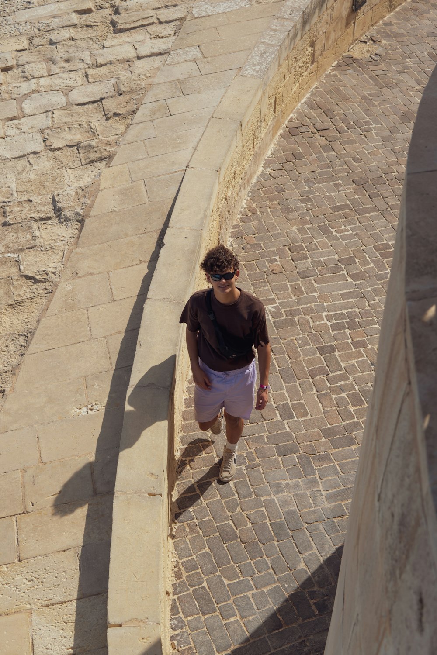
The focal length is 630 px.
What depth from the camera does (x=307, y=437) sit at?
519 centimetres

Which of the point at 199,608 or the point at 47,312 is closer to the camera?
the point at 199,608

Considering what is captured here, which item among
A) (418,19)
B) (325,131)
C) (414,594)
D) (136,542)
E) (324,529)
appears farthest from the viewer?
(418,19)

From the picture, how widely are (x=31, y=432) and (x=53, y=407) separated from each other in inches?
10.2

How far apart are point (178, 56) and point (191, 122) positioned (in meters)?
1.64

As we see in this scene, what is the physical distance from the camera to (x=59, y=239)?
21.4 ft

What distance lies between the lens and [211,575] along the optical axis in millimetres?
4441

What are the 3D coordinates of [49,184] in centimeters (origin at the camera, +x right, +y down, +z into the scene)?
(-193, -163, 723)

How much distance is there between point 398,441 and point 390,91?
317 inches

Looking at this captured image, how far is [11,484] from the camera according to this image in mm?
4465

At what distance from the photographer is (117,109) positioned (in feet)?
26.3

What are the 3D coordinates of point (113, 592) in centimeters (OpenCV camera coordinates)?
(-61, 153, 366)

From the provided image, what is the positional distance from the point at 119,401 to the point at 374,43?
25.9 ft

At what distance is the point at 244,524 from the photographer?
15.4ft

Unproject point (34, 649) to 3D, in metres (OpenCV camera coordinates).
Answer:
(-1.10, 1.93, 3.78)

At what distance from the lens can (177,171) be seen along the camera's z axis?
22.1 ft

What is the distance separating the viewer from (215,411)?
4.63m

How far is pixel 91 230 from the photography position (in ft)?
20.8

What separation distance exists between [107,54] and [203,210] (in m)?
4.47

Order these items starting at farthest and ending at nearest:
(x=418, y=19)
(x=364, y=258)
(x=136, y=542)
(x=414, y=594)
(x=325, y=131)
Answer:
1. (x=418, y=19)
2. (x=325, y=131)
3. (x=364, y=258)
4. (x=136, y=542)
5. (x=414, y=594)

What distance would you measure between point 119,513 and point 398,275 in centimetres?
253

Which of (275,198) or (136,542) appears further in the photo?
(275,198)

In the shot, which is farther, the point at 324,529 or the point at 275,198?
the point at 275,198
